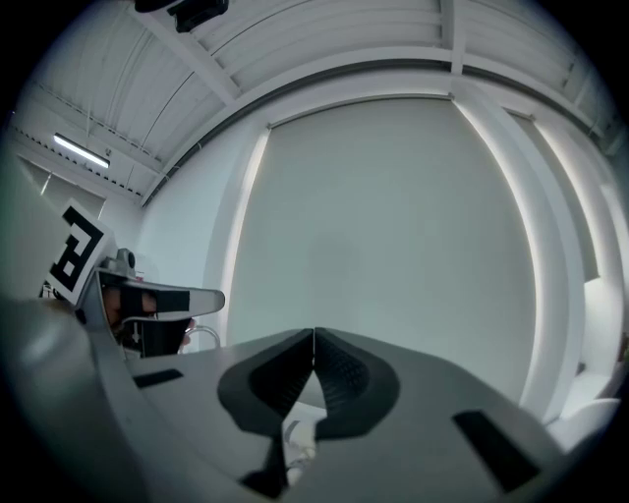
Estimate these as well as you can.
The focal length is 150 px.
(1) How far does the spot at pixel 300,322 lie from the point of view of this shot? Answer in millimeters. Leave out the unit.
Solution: 544
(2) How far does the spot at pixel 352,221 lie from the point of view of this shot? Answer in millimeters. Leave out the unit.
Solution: 573
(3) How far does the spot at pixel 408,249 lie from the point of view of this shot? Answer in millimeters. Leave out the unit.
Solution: 479
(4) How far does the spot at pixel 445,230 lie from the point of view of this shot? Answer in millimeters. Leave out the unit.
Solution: 444
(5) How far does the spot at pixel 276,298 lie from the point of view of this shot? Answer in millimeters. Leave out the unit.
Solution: 603
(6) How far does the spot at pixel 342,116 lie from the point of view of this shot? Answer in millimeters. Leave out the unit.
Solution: 771
